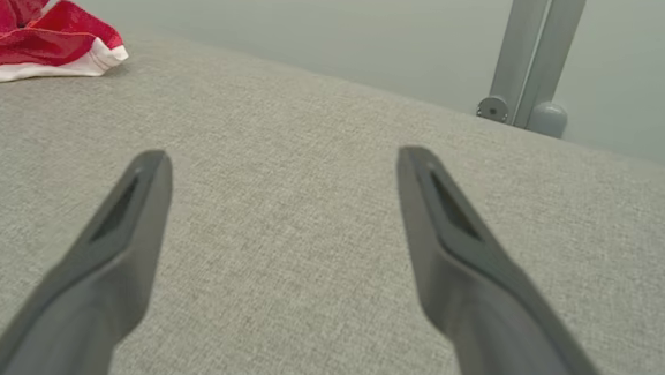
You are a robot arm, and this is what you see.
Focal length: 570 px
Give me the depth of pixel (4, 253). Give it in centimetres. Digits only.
25.0

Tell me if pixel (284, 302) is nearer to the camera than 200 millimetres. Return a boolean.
false

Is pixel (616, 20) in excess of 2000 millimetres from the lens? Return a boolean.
false

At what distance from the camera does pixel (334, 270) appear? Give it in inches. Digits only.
10.3

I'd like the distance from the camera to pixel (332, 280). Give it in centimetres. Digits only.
25.8

